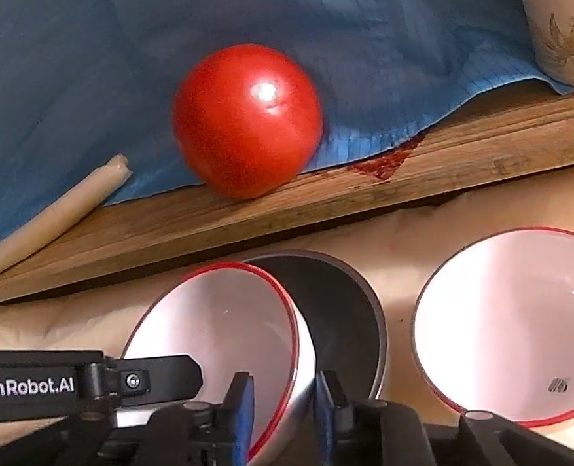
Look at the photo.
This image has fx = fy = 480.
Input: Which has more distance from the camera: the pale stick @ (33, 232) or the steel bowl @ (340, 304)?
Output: pale stick
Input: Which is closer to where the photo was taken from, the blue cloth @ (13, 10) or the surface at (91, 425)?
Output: surface at (91, 425)
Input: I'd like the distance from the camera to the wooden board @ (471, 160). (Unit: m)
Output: 0.189
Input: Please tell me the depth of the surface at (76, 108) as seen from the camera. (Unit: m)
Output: 0.293
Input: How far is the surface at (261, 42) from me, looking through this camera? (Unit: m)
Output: 0.237
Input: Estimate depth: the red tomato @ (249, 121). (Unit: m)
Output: 0.208
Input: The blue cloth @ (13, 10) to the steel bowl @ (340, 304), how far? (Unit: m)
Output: 0.261
